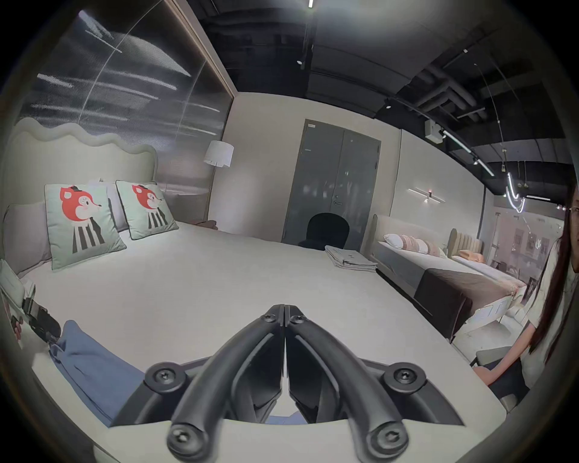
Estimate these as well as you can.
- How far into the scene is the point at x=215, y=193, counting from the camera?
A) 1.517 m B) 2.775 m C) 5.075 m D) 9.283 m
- B)
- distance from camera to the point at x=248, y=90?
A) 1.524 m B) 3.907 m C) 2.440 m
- C)
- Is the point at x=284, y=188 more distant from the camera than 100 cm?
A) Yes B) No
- A)
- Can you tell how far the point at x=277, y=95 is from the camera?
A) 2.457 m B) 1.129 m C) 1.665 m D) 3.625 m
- A)
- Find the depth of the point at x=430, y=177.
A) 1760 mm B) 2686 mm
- B)
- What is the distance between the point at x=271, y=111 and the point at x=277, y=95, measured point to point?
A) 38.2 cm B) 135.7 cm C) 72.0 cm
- A)
